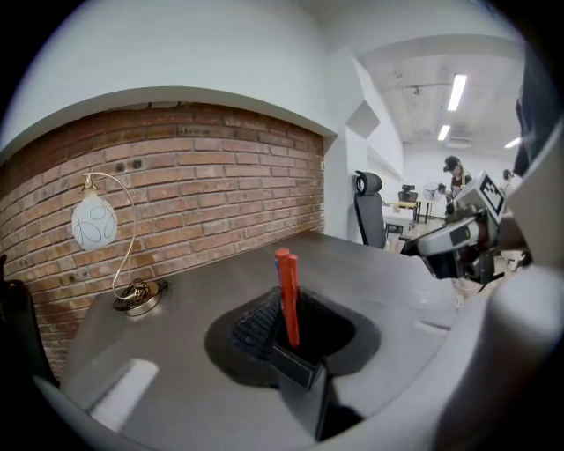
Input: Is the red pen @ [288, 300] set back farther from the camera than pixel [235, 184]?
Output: No.
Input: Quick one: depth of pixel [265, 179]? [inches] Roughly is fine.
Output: 26 in.
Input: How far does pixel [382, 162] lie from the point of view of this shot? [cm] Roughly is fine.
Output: 171 cm.
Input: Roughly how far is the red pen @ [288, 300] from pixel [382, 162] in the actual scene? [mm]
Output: 2477 mm.
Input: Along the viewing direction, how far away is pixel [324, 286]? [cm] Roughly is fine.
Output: 38 cm.
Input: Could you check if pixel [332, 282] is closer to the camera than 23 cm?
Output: No.
